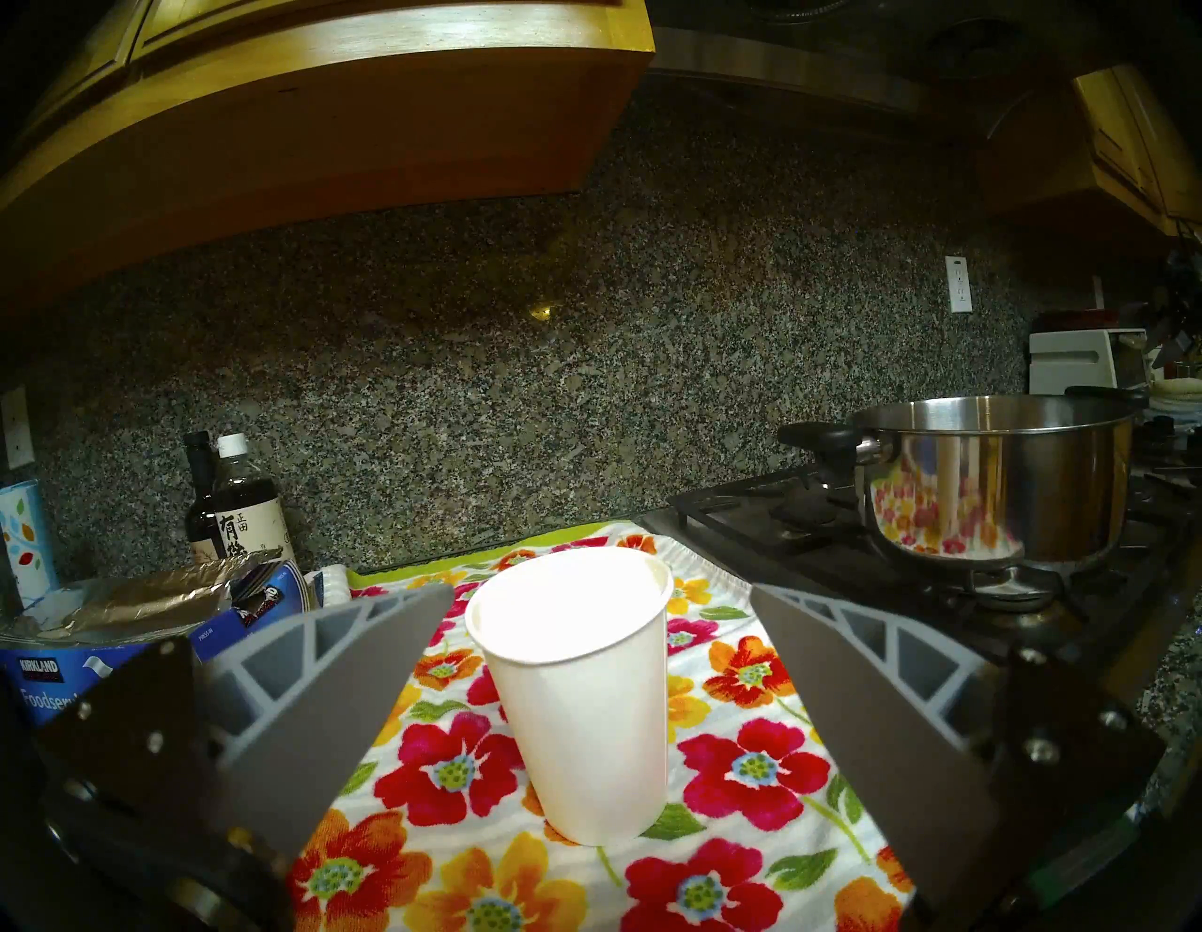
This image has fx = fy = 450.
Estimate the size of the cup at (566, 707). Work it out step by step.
Real size ≈ 12.4 cm
Edge pixels: (562, 836), (571, 549)
Size in the image = √((571 - 562)² + (836 - 549)²) = 287 px
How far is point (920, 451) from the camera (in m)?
0.253
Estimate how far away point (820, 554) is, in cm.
39.2
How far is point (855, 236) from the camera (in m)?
0.716
